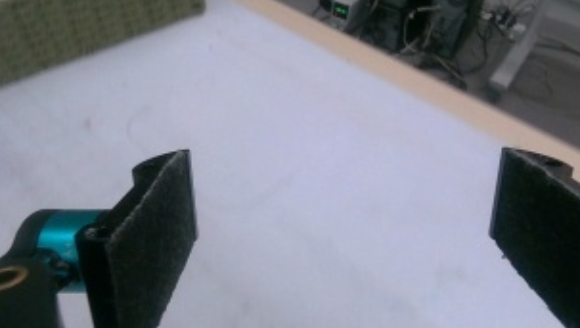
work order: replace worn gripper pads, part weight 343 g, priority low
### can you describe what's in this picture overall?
two dark gripper fingers are held open over a mostly empty white surface with a light tan edge. a green patterned object sits in the top left corner, and there's a tangle of cables and equipment on the floor at the top right.

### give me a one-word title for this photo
gripper

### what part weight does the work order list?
the work order lists a part weight of 343 g.

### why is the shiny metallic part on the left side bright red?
it's actually teal, not red.

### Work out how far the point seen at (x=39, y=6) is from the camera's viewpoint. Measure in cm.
37.3

